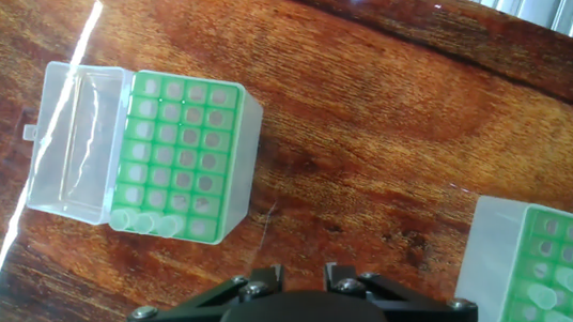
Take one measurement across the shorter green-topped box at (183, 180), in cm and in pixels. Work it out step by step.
Physical size: about 12.1 cm
Opposite edges: (175, 236), (199, 78)
Size in pixels = sqrt((199 - 175)^2 + (236 - 78)^2) = 160 px
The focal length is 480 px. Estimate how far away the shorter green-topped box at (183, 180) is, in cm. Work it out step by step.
Distance from the camera = focal length * physical size / size in pixels = 480 * 12.1 / 160 = 36.3 cm
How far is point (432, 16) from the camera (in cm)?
50.5
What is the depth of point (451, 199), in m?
0.50
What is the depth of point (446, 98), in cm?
50.2
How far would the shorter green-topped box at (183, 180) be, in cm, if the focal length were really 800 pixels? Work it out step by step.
Distance from the camera = focal length * physical size / size in pixels = 800 * 12.1 / 160 = 60.5 cm
